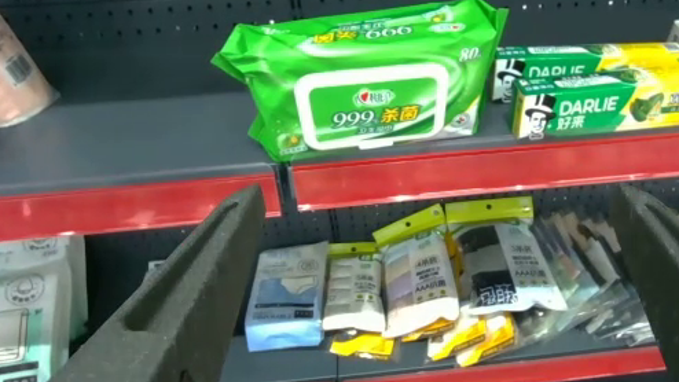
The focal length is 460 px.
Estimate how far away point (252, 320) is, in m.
0.716
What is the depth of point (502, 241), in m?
0.751
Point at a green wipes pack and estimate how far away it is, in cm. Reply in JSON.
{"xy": [363, 80], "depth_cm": 32.1}
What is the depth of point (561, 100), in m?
0.373
